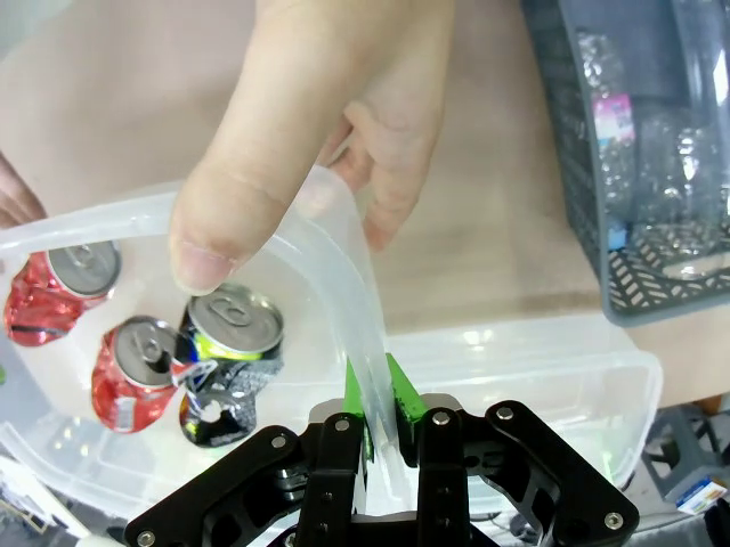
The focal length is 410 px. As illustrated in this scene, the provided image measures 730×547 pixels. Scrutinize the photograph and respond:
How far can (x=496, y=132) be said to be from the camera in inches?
12.01

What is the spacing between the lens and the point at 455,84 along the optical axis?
291 mm

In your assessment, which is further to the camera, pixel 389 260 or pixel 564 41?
pixel 389 260

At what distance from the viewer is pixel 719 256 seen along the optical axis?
0.788ft

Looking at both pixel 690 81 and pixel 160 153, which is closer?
pixel 690 81

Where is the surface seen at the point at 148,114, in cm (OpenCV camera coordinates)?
(-20.7, -16.0, 33.6)

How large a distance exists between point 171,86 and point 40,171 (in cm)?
23.5

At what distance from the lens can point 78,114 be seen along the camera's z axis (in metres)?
0.34

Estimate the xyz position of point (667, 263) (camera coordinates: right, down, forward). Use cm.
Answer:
(23.3, -1.4, 25.9)

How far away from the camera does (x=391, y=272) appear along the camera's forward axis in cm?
38.1

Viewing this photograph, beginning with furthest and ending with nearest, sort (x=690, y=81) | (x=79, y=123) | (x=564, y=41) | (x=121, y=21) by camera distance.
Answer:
(x=79, y=123)
(x=121, y=21)
(x=690, y=81)
(x=564, y=41)

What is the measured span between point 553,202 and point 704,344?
0.906ft

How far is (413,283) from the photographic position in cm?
38.2

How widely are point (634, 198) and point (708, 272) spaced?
0.10m

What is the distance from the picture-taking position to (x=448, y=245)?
0.36 meters

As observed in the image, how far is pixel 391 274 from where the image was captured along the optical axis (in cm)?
38.1

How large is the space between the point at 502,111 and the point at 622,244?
14.6 cm

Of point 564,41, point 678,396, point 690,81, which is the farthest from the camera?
point 678,396

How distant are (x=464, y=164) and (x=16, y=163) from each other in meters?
0.54

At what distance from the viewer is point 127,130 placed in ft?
1.14

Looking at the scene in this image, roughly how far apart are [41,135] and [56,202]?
8.7cm

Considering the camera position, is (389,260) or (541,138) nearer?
(541,138)

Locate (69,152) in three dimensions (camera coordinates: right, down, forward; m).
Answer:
(-0.335, -0.146, 0.366)
